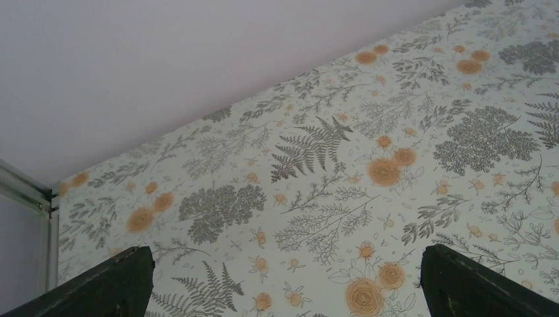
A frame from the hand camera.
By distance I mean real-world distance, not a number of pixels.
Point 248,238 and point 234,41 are 30.9 cm apart.
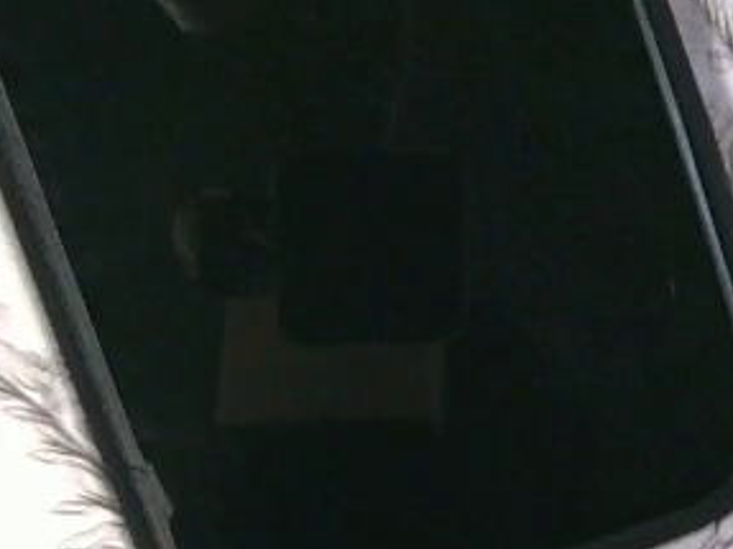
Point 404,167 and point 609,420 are 3.9 cm apart.
